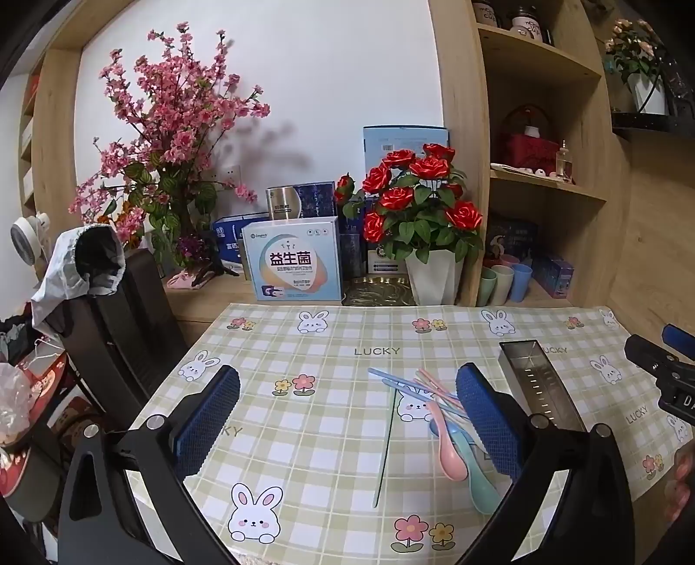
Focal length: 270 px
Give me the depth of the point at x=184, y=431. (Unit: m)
0.064 m
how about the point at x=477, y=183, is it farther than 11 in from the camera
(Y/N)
Y
